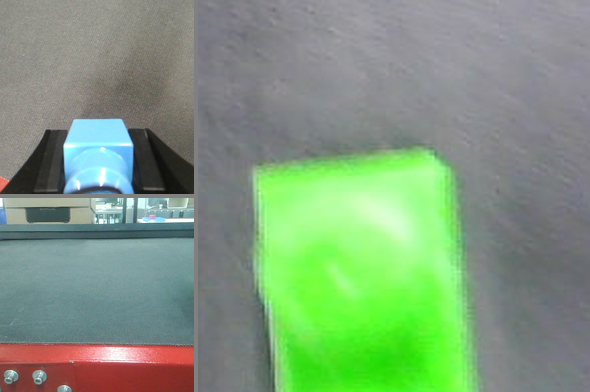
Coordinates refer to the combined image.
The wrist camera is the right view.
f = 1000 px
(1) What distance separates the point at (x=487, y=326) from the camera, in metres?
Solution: 0.194 metres
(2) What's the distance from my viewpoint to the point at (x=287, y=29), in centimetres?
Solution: 19.8 centimetres
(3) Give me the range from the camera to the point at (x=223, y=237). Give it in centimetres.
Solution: 19.9 centimetres
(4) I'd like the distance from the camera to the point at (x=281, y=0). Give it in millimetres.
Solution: 198 millimetres
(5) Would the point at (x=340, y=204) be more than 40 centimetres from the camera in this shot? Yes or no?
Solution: no
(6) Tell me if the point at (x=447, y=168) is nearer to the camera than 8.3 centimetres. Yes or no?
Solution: no
